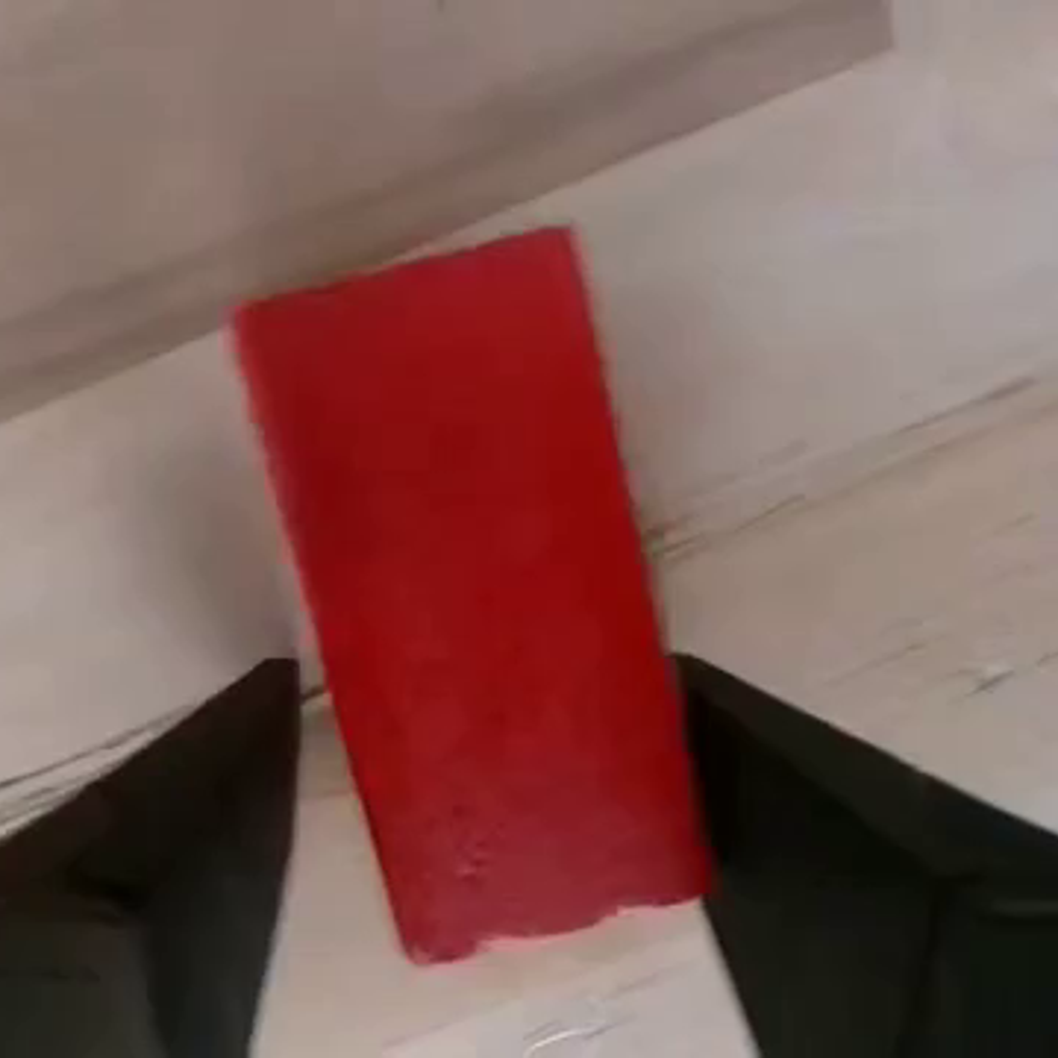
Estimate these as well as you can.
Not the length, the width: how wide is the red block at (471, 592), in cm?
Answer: My estimate is 2.9 cm.
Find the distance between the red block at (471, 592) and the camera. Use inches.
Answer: 3.2 in or so.
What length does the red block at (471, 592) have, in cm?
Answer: It's about 6.0 cm long.
